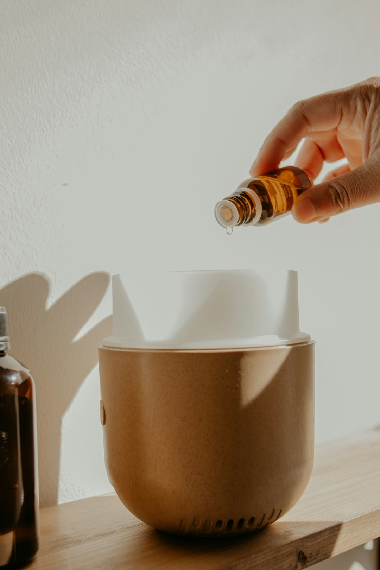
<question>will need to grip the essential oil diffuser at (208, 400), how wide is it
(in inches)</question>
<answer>4.9 in</answer>
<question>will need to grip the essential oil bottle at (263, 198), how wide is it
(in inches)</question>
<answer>1.1 in</answer>
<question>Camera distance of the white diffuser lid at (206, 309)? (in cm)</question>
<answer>33.2 cm</answer>
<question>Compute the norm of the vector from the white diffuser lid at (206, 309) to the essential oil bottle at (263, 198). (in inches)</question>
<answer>4.1 in</answer>
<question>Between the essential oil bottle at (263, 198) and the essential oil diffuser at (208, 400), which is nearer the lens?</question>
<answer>The essential oil diffuser</answer>
